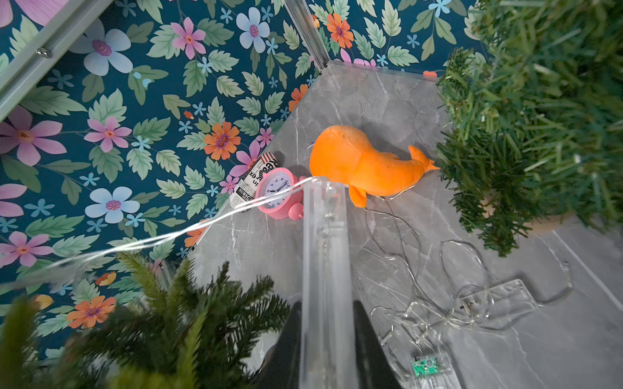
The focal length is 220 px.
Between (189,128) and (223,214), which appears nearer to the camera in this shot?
(189,128)

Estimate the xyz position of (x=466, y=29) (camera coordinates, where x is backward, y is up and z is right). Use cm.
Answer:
(-35.6, 24.4, 23.6)

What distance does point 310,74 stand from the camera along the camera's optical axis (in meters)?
0.694

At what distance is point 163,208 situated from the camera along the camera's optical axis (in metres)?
0.574

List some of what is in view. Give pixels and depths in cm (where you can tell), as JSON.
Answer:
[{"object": "orange plush whale", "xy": [364, 162], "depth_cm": 37.1}, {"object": "printed can", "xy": [252, 182], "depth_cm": 53.6}, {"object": "wire", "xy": [169, 238]}]

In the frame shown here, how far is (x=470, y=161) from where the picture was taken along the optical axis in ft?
0.625

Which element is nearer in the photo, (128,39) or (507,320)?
(507,320)

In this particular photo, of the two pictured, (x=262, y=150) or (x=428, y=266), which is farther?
(x=262, y=150)

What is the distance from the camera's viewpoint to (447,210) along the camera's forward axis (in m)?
0.353

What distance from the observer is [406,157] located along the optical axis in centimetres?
42.1

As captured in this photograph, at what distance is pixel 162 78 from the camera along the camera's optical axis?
463mm

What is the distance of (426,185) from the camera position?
383 millimetres

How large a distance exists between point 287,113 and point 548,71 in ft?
2.171

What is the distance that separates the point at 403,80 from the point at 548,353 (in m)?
0.488

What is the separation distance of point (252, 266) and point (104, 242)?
1.221 ft

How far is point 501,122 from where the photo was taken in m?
0.136

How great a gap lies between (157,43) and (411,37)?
50.7cm

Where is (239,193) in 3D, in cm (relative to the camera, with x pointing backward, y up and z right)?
(-53.7, -0.9, -20.2)
